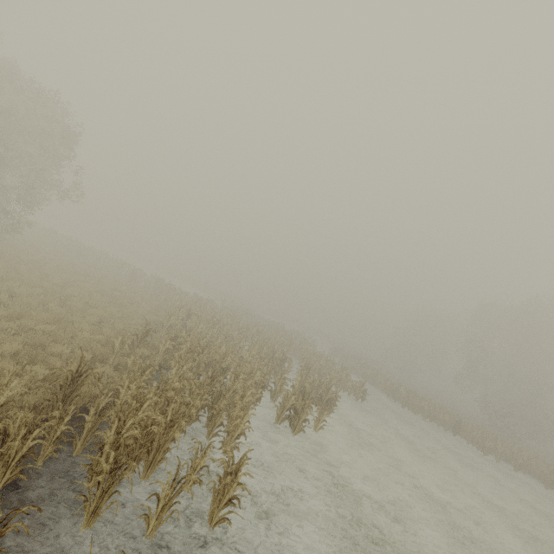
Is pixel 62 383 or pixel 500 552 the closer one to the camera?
pixel 62 383

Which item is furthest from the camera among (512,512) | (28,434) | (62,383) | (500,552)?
(512,512)

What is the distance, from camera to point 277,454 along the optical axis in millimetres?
9977

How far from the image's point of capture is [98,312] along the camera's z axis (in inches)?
561

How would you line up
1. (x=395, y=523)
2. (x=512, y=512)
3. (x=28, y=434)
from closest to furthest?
(x=28, y=434)
(x=395, y=523)
(x=512, y=512)

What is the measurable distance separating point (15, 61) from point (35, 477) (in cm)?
3418

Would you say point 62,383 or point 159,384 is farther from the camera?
point 159,384

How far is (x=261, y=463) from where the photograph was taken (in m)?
9.05

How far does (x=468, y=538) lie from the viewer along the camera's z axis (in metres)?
10.2

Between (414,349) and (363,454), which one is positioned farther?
(414,349)

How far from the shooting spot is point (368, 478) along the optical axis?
11.3m

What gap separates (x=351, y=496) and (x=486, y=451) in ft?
69.0

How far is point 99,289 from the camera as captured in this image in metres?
20.3

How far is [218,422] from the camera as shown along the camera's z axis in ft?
28.8

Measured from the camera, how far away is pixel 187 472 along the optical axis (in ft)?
21.7

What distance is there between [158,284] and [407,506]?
27.2 meters

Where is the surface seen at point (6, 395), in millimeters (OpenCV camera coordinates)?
(-5383, 2351, 5512)

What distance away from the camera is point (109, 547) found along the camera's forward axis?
4.74 metres
